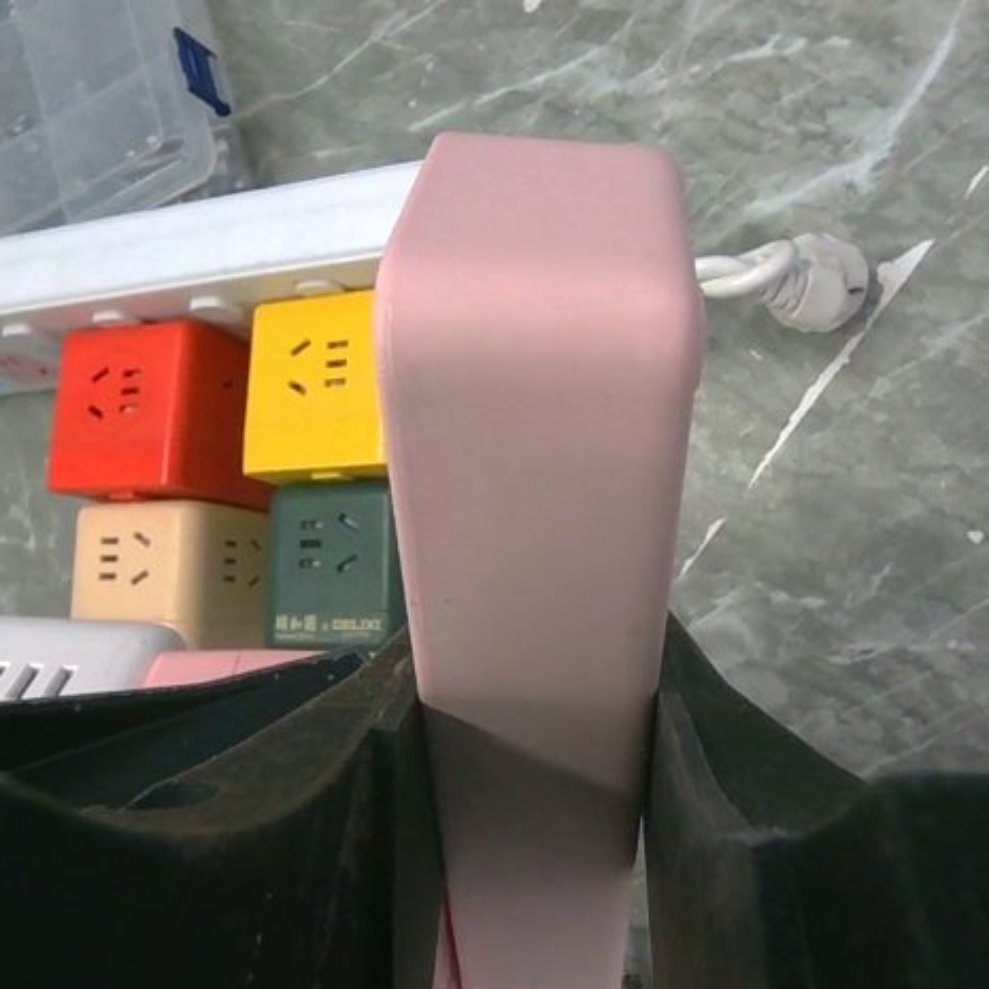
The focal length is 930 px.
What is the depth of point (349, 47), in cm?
37.9
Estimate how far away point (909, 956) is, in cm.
3.8
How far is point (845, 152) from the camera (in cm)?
31.6
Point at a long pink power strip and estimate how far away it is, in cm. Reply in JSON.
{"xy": [537, 288], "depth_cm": 7.6}
